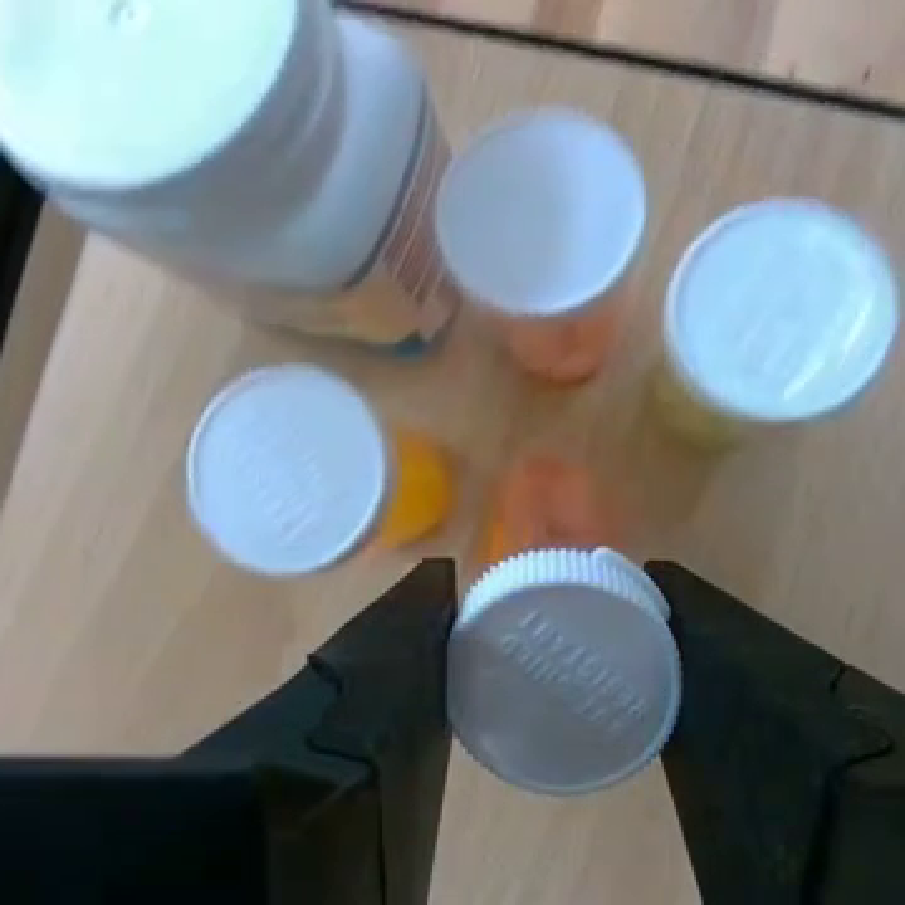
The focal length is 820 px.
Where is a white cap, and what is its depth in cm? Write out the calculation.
Location: (564, 649)
Edge pixels: (564, 551), (564, 793)
Size in pixels = 793 − 551 = 242 px
Physical size ≈ 2.6 cm
Distance from the camera = focal length × physical size ÷ size in pixels = 820 × 2.6 ÷ 242 = 8.8 cm
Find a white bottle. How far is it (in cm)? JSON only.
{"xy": [217, 124], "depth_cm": 8.7}
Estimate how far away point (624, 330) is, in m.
0.16
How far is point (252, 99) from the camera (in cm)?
8.8
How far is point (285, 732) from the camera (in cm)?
6.0
